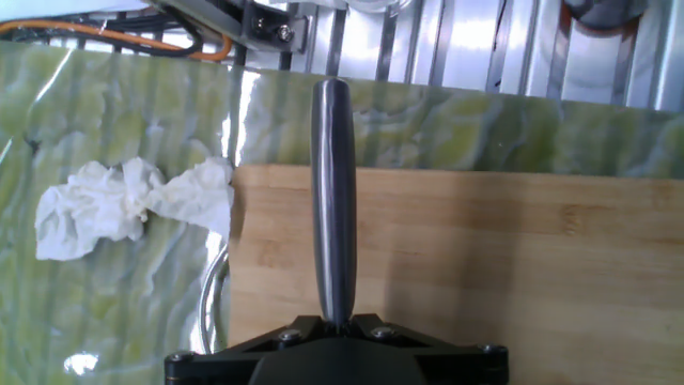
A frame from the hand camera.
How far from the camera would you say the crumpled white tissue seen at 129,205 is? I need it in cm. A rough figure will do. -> Along the camera's viewing axis, the crumpled white tissue seen at 129,205 is 40 cm out.
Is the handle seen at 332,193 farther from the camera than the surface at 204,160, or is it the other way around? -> Of the handle seen at 332,193 and the surface at 204,160, the one with the larger depth is the surface at 204,160.
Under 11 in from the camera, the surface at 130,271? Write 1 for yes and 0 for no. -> 0
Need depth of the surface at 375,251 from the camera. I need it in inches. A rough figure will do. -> From the viewpoint of this photo, the surface at 375,251 is 13 in away.
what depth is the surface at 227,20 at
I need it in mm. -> The distance from the camera to the surface at 227,20 is 335 mm.
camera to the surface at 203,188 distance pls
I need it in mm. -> The camera sees the surface at 203,188 at a depth of 375 mm.
